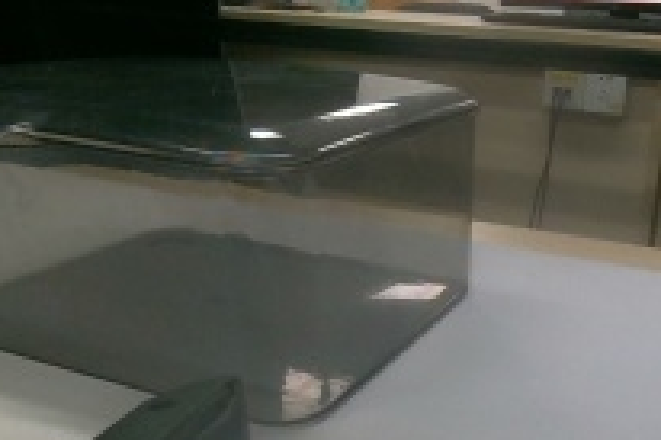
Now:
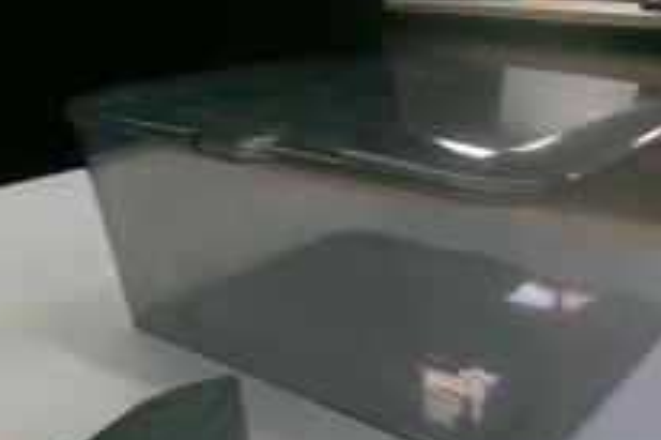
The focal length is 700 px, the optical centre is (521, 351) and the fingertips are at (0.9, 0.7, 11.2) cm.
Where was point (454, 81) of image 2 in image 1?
[264, 82]
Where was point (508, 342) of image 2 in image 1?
[281, 309]
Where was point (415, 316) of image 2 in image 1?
[207, 298]
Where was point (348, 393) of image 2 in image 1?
[145, 373]
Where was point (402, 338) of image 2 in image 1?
[196, 319]
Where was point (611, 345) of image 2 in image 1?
[391, 312]
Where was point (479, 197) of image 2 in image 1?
[228, 170]
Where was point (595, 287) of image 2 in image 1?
[364, 259]
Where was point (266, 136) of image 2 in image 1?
[25, 122]
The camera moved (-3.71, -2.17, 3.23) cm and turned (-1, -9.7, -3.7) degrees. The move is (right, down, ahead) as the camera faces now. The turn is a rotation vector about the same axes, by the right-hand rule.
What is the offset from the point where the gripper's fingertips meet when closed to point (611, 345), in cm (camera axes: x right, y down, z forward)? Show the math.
Match in image 1: (391, 312)
Lens distortion: small
With the camera's turn undone = (391, 312) rotated by (1, 9.7, 3.7) degrees = (514, 296)
Shift in x = 514 - 611 = -97 px
Pixels from centre = 514 - 521 = -7 px
Depth = (focal length * move right - pixels from centre * move ahead) / shift = (700 * (-3.71) - (-7) * 3.23) / (-97) = (-2597 - (-22.61)) / (-97) = -2574.39 / (-97) = 26.5 cm
Right of the camera = (x - centre x) * depth / focal length = (611 - 521) * 26.5 / 700 = 3.4 cm
Down from the camera = (y - centre y) * depth / focal length = (345 - 351) * 26.5 / 700 = -0.2 cm
Offset = (right, down, depth) - fingertips = (3.4, -0.2, 26.5) - (0.9, 0.7, 11.2) = (2.5, -0.9, 15.3) cm
Would the fingertips close on that exact spot? no
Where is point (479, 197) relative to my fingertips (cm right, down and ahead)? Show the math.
Match in image 1: (228, 170)
Lens distortion: small
With the camera's turn undone = (228, 170) rotated by (1, 9.7, 3.7) degrees = (370, 153)
Shift in x = 370 - 479 = -109 px
Pixels from centre = 370 - 521 = -151 px
Depth = (focal length * move right - pixels from centre * move ahead) / shift = (700 * (-3.71) - (-151) * 3.23) / (-109) = (-2597 - (-487.73)) / (-109) = -2109.27 / (-109) = 19.4 cm
Right of the camera = (x - centre x) * depth / focal length = (479 - 521) * 19.4 / 700 = -1.2 cm
Down from the camera = (y - centre y) * depth / focal length = (197 - 351) * 19.4 / 700 = -4.3 cm
Offset = (right, down, depth) - fingertips = (-1.2, -4.3, 19.4) - (0.9, 0.7, 11.2) = (-2.1, -5.0, 8.2) cm
Would the fingertips close on that exact spot? no
